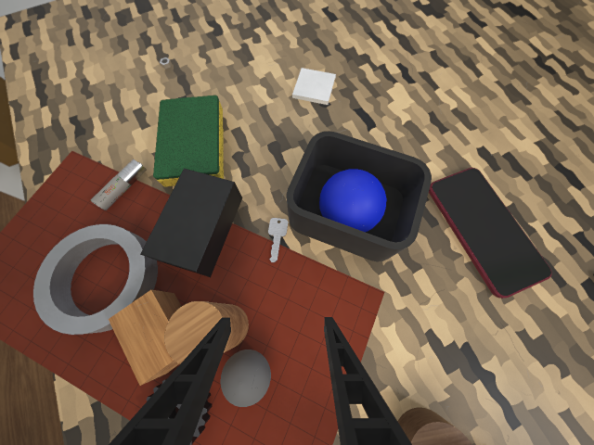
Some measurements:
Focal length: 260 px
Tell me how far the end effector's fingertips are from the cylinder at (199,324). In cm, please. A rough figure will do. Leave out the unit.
8

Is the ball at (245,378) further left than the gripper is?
yes

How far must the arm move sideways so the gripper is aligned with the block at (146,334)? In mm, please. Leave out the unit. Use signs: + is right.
-117

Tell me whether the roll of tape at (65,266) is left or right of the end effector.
left

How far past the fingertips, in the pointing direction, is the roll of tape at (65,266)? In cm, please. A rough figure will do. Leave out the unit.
14

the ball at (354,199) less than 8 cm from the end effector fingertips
no

